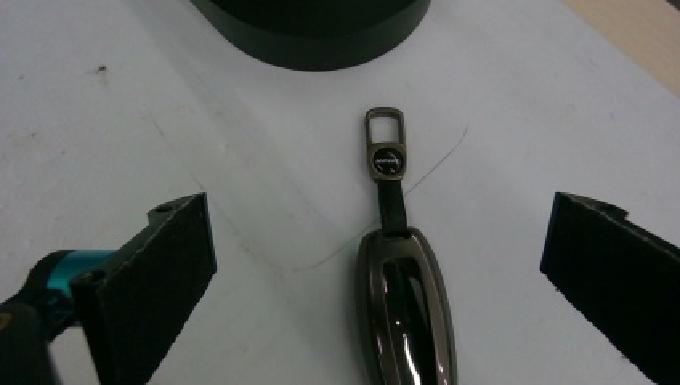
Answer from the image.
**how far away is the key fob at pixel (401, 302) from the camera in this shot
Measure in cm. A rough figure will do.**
Approx. 15 centimetres

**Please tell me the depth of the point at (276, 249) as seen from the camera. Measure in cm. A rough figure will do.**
Approx. 17 centimetres

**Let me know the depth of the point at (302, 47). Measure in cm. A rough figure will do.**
Approx. 18 centimetres

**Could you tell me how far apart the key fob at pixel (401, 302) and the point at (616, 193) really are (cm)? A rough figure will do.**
Approx. 14 centimetres

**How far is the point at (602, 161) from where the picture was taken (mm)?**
Approx. 192 millimetres

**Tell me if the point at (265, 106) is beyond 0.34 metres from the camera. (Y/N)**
N

